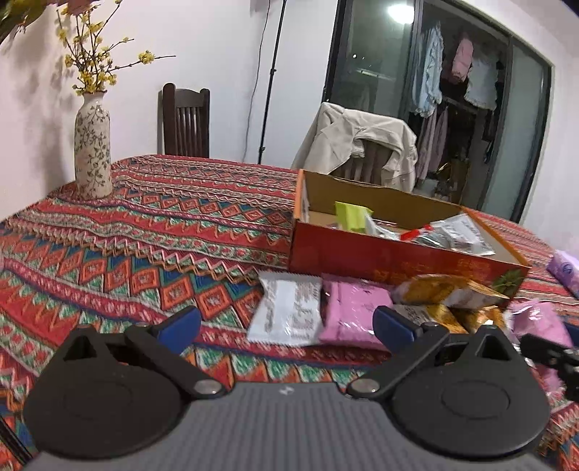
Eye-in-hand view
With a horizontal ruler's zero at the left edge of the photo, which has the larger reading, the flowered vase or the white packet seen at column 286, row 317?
the white packet
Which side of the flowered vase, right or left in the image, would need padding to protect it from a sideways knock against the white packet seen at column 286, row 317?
right
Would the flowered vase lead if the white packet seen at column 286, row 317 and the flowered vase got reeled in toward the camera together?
no
